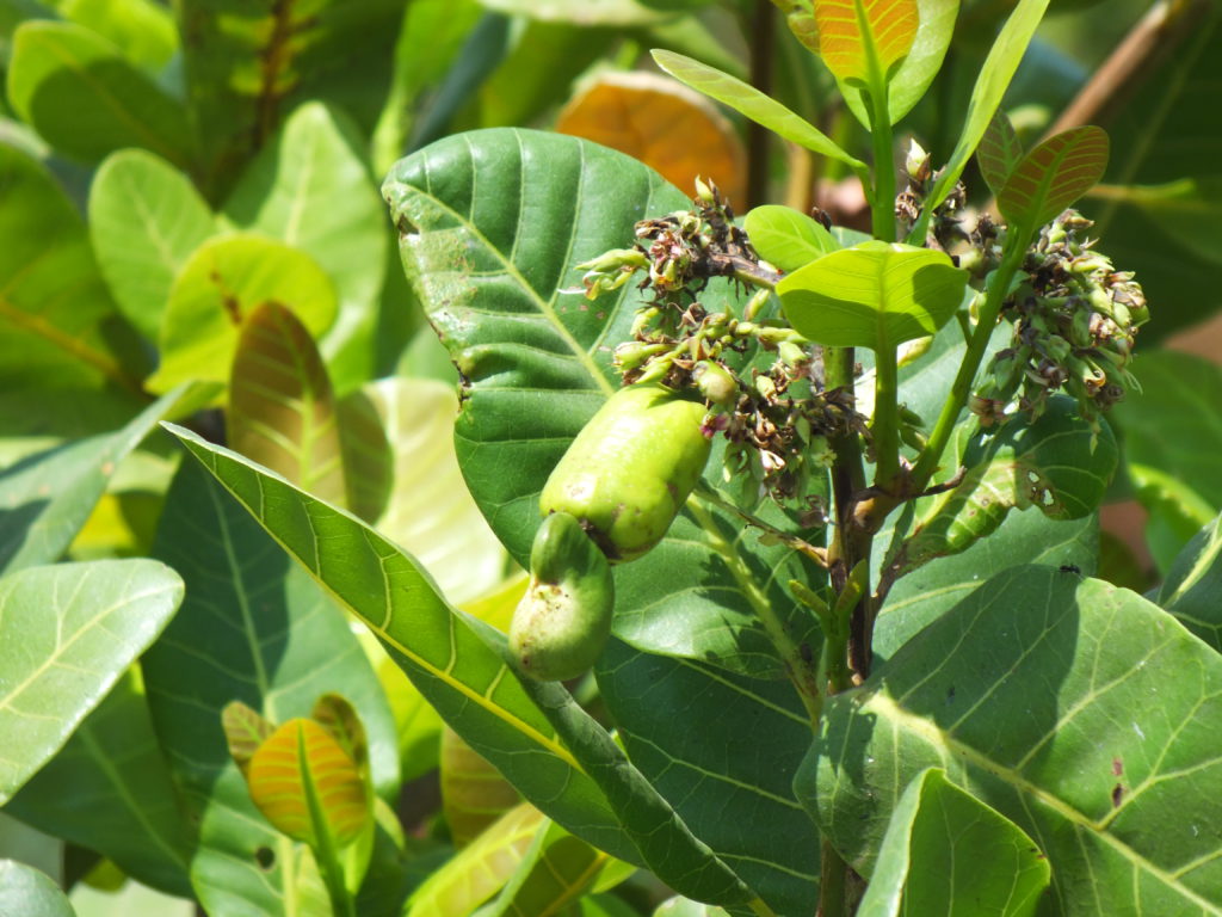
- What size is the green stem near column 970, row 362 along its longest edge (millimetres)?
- about 67 millimetres
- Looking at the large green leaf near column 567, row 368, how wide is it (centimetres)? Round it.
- about 8 centimetres
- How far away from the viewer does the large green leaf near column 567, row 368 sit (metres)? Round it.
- about 0.57 metres
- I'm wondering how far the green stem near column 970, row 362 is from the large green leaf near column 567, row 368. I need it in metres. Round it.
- about 0.12 metres
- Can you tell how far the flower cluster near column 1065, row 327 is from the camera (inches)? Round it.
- about 20 inches
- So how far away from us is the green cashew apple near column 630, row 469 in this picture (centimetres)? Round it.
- about 47 centimetres
